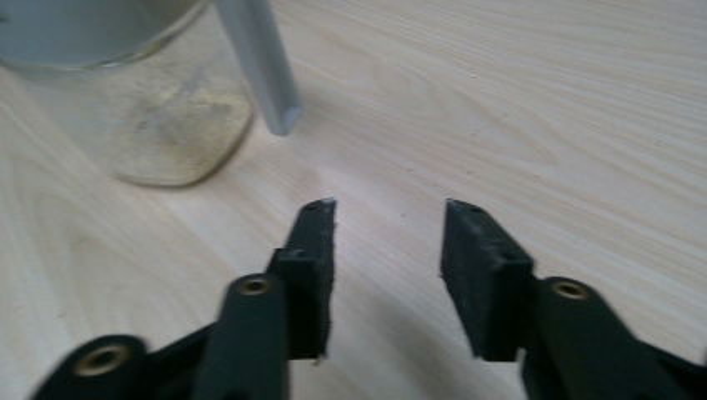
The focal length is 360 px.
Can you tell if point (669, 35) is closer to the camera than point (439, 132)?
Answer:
No
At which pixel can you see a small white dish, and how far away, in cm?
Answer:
No small white dish in view
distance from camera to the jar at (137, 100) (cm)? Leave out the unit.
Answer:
13.8
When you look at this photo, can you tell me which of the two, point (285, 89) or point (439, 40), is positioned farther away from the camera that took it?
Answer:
point (439, 40)
